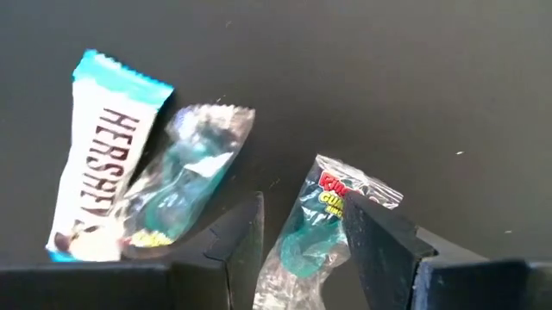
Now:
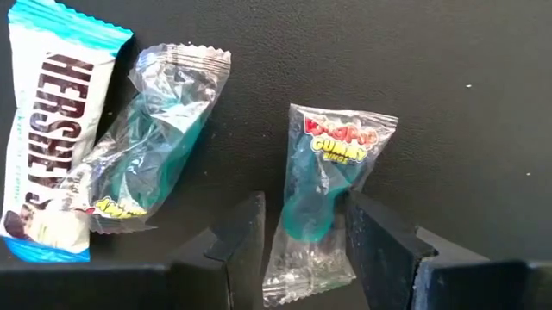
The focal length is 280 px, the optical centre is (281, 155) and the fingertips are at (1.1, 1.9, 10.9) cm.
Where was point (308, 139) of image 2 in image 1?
[318, 191]
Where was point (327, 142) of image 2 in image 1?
[332, 198]
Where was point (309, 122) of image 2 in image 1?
[324, 178]
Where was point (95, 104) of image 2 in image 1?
[137, 149]
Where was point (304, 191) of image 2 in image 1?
[306, 231]
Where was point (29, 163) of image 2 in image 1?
[80, 196]
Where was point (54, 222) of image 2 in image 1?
[95, 244]
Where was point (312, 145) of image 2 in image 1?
[320, 197]
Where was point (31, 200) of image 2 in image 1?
[77, 225]
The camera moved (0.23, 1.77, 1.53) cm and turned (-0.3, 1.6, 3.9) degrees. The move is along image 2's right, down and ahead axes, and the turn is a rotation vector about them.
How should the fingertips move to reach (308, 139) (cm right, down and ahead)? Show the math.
Match in image 1: (318, 191)
Lens distortion: small
Corrected for the turn = (318, 191) rotated by (0.3, -1.6, -3.9) degrees = (312, 187)
Shift in y = 187 - 139 = 48 px
Pixels from centre = 187 - 155 = 32 px
Depth = (focal length * move down - pixels from centre * move ahead) / shift = (280 * 1.77 - 32 * 1.53) / 48 = (495.6 - 48.96) / 48 = 446.64 / 48 = 9.3 cm
Right of the camera = (x - centre x) * depth / focal length = (308 - 281) * 9.3 / 280 = 0.9 cm
Down from the camera = (y - centre y) * depth / focal length = (139 - 155) * 9.3 / 280 = -0.5 cm
From the fingertips = (right, down, depth) - fingertips = (0.9, -0.5, 9.3) - (1.1, 1.9, 10.9) = (-0.2, -2.4, -1.6) cm
Would the fingertips close on that exact spot? no
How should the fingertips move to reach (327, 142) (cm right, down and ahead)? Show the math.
Match in image 1: (332, 198)
Lens distortion: small
Corrected for the turn = (332, 198) rotated by (0.3, -1.6, -3.9) degrees = (327, 193)
Shift in y = 193 - 142 = 51 px
Pixels from centre = 193 - 155 = 38 px
Depth = (focal length * move down - pixels from centre * move ahead) / shift = (280 * 1.77 - 38 * 1.53) / 51 = (495.6 - 58.14) / 51 = 437.46 / 51 = 8.6 cm
Right of the camera = (x - centre x) * depth / focal length = (327 - 281) * 8.6 / 280 = 1.4 cm
Down from the camera = (y - centre y) * depth / focal length = (142 - 155) * 8.6 / 280 = -0.4 cm
From the fingertips = (right, down, depth) - fingertips = (1.4, -0.4, 8.6) - (1.1, 1.9, 10.9) = (0.3, -2.3, -2.3) cm
Would the fingertips close on that exact spot? no
